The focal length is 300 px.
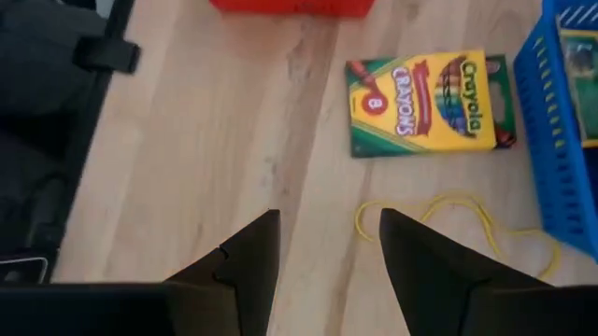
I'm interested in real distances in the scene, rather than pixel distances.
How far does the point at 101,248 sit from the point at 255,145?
147mm

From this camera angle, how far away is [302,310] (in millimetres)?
212

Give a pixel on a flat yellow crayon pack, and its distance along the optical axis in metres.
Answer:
(430, 104), 0.208 metres

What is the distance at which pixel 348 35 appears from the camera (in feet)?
0.766

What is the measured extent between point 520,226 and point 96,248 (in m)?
0.312

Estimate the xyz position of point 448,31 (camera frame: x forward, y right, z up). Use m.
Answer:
(0.225, 0.110, 0.103)

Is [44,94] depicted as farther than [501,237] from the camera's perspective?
Yes

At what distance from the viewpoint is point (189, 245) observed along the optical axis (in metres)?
0.228

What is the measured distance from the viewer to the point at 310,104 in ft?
0.756

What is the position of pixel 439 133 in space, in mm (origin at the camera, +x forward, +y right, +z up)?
(205, 95, 25)

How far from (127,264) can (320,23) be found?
0.790 ft

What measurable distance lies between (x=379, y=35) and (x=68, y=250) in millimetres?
298

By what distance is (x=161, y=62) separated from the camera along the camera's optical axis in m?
0.251

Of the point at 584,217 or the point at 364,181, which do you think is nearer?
the point at 584,217

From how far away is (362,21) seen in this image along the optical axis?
9.19 inches

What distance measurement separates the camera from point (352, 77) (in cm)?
21.8

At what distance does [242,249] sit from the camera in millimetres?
72

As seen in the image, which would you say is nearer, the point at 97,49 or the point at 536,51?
the point at 536,51
